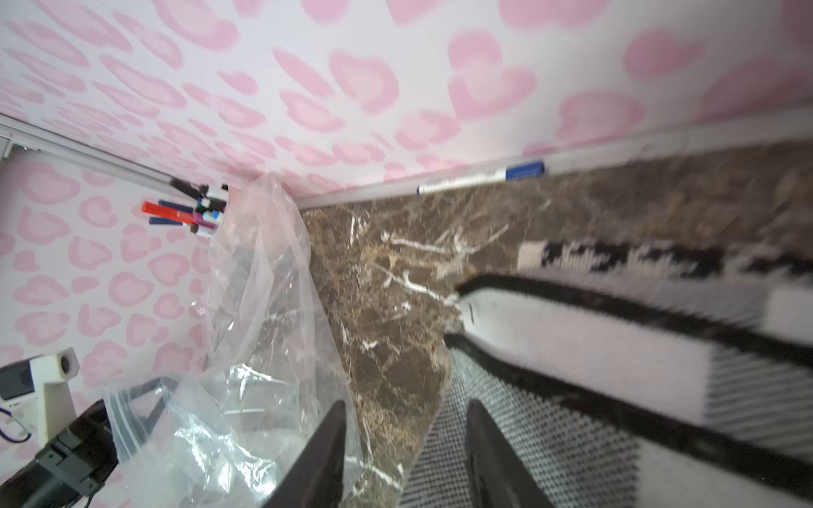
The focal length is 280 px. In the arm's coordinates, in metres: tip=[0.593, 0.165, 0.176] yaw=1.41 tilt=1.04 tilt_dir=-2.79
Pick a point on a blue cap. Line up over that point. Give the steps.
Blue cap: at (525, 171)
Going straight down, the gripper lands at: (544, 398)
Gap right in the image ≈ 0.015 m, after correcting for the viewing angle (in raw pixels, the point is left of the landing spot)
Gap up in the image ≈ 0.175 m
Image right, in the arm's axes = (cos(yaw), sin(yaw)) = (cos(1.41), sin(1.41)) = (0.160, 0.987)
Image up, in the arm's axes = (-sin(yaw), cos(yaw)) = (-0.987, 0.160)
Move = gap right × image right + gap up × image up = 0.015 × (0.160, 0.987) + 0.175 × (-0.987, 0.160) = (-0.170, 0.043) m
Target = tip + move = (0.593, 0.165) + (-0.170, 0.043) = (0.423, 0.208) m
Distance to move = √((-0.170)² + 0.043²) = 0.175 m
Lined up before the move (within 0.02 m)? 0.175 ≥ 0.02, so no
